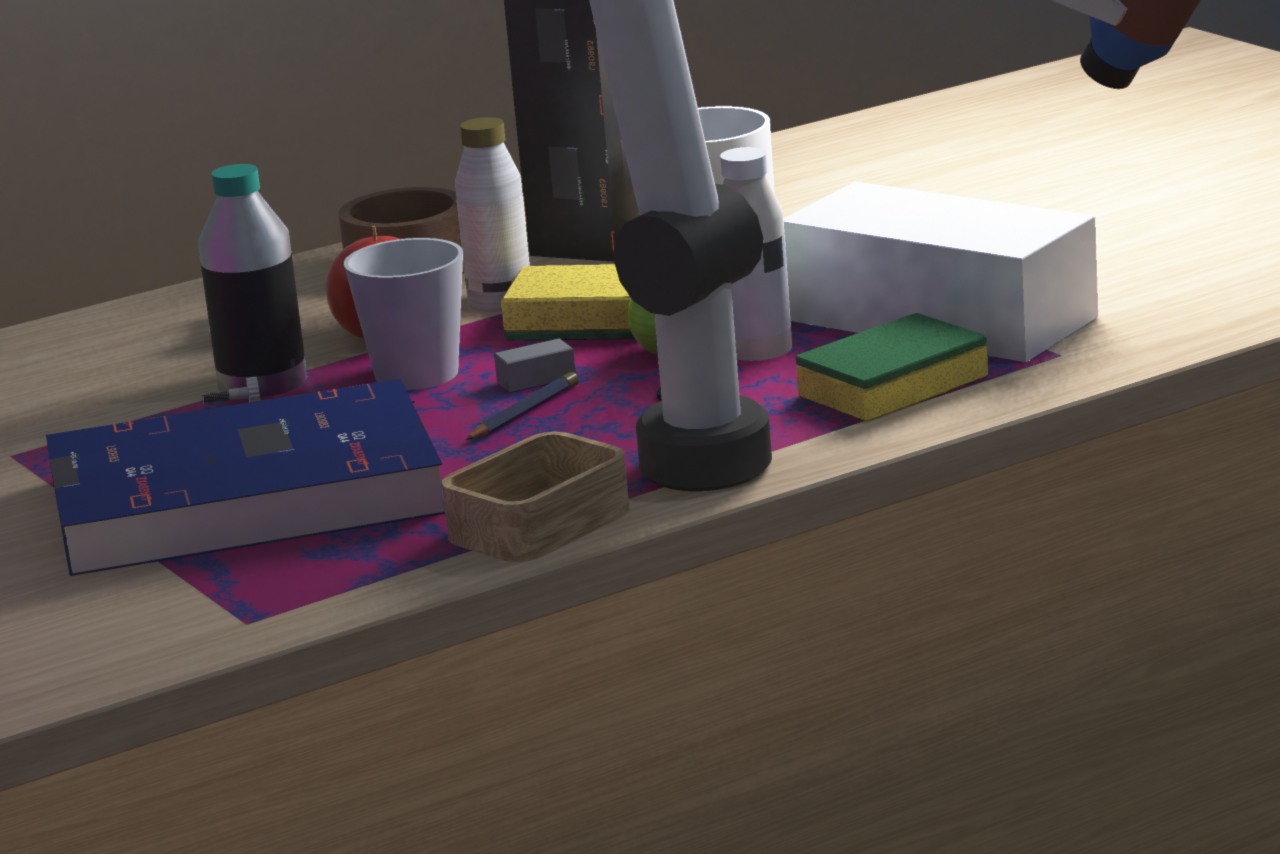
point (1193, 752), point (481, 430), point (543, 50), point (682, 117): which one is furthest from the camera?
point (1193, 752)

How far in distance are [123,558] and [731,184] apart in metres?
0.48

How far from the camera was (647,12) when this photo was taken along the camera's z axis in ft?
6.03

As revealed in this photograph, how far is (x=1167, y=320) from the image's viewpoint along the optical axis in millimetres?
2120

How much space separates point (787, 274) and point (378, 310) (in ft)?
0.92

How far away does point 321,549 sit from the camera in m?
1.88

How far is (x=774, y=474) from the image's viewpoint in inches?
75.99

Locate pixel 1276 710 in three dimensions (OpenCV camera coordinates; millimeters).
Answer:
(681, 303, 3429)

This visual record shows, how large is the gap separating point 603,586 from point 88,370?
0.52 meters

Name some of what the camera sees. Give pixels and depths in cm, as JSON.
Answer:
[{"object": "tray", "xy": [535, 496], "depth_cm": 183.5}, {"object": "bottle", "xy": [489, 214], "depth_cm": 221.5}]

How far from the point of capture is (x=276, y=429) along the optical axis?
6.487ft

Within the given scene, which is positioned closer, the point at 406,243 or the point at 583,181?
the point at 406,243

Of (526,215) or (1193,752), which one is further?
(1193,752)

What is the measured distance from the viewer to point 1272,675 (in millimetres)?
3506

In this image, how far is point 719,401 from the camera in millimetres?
1910

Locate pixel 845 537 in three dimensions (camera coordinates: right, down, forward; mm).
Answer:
(253, 136, 3944)

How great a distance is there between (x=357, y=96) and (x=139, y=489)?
9.693 ft

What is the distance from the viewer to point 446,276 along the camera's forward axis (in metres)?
2.09
